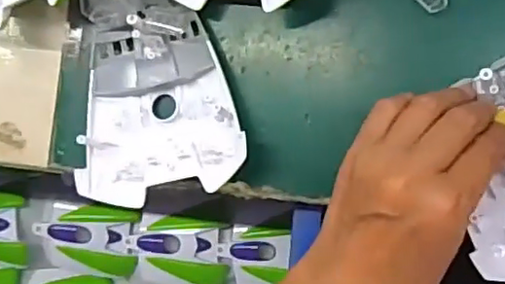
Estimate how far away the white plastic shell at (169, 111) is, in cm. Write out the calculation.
Endpoints: (140, 29), (140, 209)
True size ≈ 10.8 cm
Apparent size = 209 − 29 = 180 px
Focal length ≈ 620 px
Distance from the camera = focal length × true size / apparent size = 620 × 10.8 / 180 = 37.2 cm
